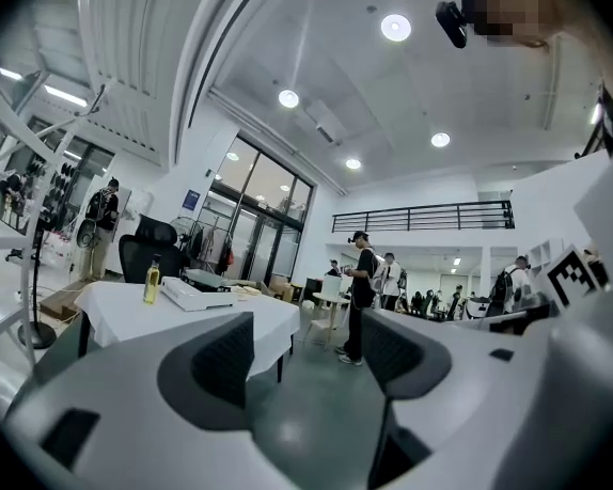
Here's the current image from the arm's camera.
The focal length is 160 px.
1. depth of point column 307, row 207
around 20.1 ft
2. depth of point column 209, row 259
around 11.9 ft
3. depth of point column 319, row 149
around 16.7 ft
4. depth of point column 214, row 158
around 11.2 ft
